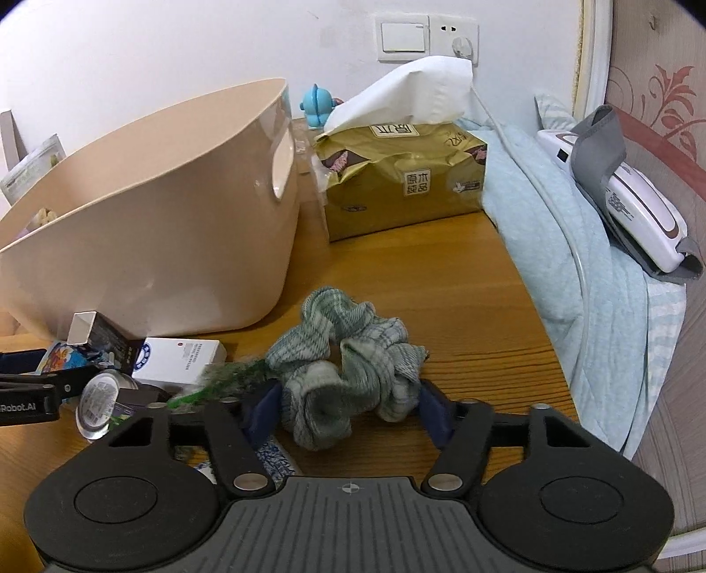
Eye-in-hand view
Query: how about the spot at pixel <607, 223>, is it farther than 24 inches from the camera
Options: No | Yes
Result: No
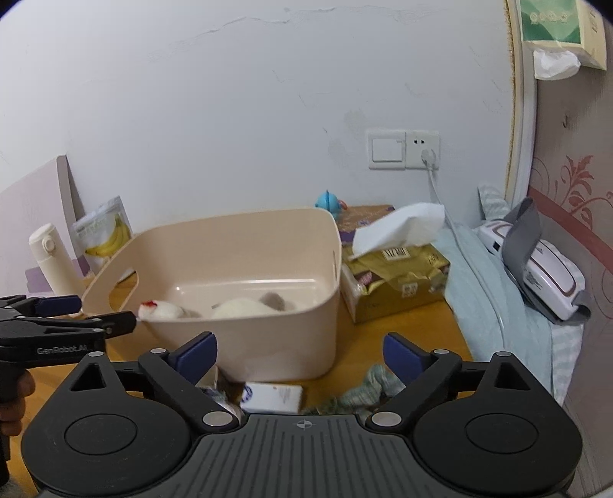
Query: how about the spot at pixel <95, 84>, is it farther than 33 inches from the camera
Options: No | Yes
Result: No
